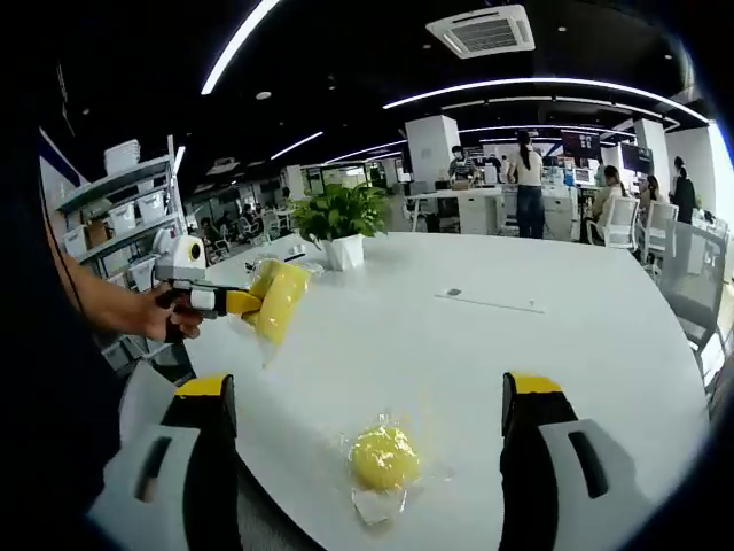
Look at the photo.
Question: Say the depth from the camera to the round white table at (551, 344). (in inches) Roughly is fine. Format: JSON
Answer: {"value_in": 14}

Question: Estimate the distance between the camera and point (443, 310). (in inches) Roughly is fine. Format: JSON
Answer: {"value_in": 22}

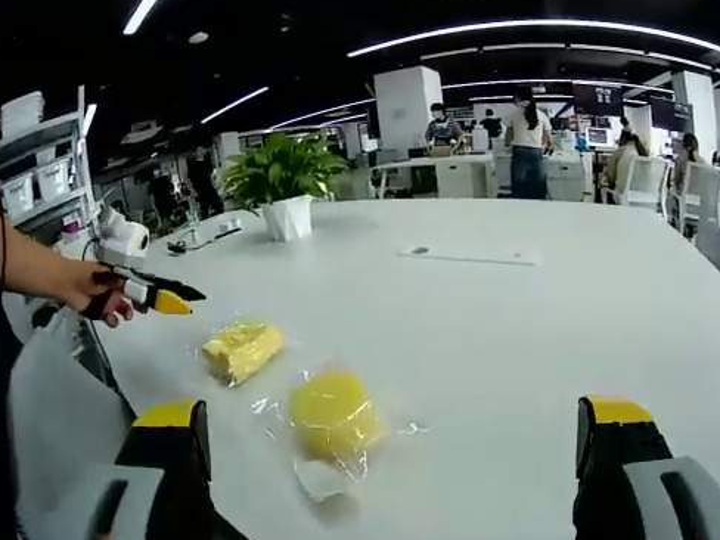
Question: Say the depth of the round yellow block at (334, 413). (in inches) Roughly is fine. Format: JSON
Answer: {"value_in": 10}

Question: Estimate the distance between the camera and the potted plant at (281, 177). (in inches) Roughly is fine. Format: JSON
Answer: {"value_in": 33}

